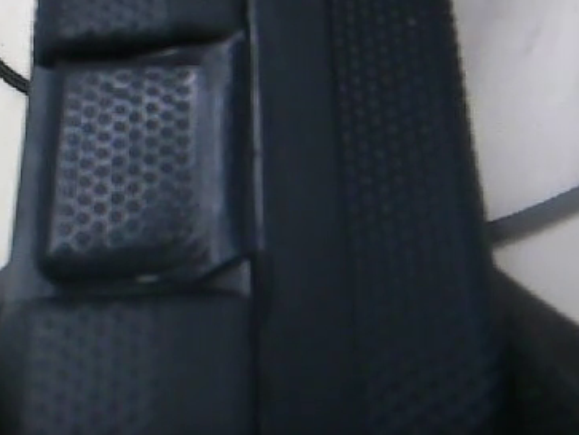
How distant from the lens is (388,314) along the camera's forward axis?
86mm

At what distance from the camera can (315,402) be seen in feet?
0.27

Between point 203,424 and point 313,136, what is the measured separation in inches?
1.33

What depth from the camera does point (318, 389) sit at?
3.30 inches

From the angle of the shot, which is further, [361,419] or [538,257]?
[538,257]

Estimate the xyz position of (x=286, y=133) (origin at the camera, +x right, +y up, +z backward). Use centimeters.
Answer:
(0.0, 1.0, -9.1)

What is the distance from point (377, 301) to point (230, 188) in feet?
0.07

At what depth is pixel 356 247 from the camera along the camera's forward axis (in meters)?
0.09

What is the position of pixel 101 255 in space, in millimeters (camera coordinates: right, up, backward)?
(-21, -4, -87)

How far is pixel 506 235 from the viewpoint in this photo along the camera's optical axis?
0.28 meters

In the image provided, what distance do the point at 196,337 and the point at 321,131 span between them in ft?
0.09

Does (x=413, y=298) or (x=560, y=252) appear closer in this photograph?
(x=413, y=298)

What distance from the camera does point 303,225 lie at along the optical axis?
88mm

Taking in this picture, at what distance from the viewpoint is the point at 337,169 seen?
9.1 cm

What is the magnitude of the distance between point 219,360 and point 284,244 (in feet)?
0.05

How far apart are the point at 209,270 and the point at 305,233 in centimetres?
1.1

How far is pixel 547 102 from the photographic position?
0.28 metres

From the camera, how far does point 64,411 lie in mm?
82

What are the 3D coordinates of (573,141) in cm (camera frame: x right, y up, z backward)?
(9.8, 2.7, -27.9)
